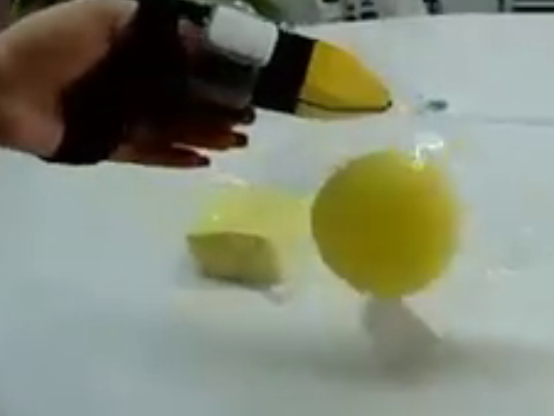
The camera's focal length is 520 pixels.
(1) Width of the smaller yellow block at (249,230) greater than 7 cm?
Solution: yes
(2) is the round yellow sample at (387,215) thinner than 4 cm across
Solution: no
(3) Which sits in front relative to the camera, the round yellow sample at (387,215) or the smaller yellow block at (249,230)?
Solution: round yellow sample
